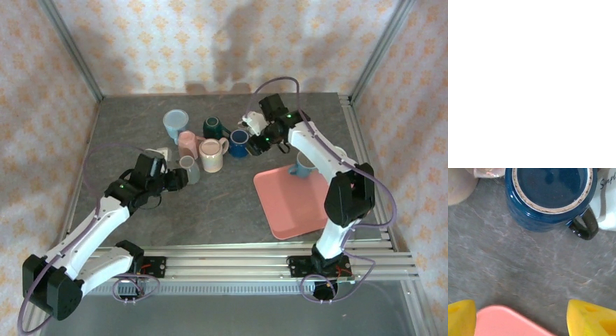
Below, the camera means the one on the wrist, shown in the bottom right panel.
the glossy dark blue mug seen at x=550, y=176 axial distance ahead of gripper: 0.10m
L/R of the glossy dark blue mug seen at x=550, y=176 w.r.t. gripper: right
